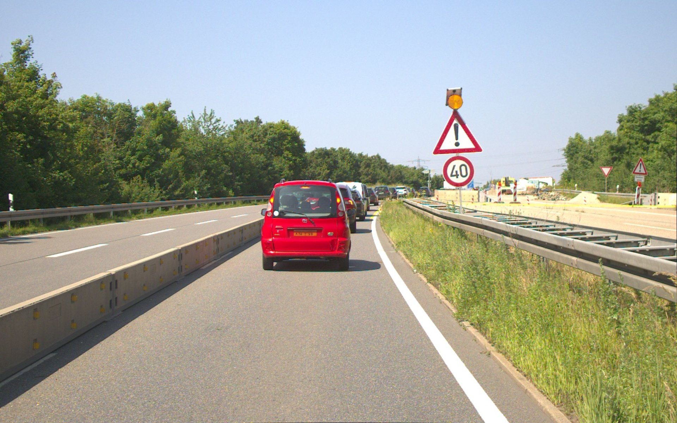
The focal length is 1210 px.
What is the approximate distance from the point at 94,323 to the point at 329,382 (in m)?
3.71

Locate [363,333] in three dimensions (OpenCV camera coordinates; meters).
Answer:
(0.29, 1.34, 12.84)

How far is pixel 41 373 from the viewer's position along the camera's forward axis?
9.91 meters

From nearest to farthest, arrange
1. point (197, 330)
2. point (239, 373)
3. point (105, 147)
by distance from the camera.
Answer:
point (239, 373) < point (197, 330) < point (105, 147)

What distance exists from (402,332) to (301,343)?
1.38 m

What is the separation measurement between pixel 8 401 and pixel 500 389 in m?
3.68

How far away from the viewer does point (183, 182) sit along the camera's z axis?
257 ft

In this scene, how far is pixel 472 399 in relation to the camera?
347 inches

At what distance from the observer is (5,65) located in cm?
4673

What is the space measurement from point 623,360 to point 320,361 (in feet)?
10.2

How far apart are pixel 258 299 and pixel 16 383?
7499 millimetres

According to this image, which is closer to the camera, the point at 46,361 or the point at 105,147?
the point at 46,361

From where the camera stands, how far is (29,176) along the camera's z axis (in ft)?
152

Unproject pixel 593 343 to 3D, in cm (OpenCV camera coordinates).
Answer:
(202, 107, 949)

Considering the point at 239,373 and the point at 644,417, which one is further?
the point at 239,373

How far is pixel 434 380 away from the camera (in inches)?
386

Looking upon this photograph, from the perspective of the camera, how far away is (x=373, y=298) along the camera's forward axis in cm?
1697

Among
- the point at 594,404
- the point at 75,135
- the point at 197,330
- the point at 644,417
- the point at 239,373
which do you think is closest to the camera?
the point at 644,417

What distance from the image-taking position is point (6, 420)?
7.93 metres

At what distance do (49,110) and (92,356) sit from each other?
140 feet

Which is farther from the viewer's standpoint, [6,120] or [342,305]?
[6,120]

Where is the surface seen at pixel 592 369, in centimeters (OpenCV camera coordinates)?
(181, 115, 856)

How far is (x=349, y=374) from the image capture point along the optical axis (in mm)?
9983
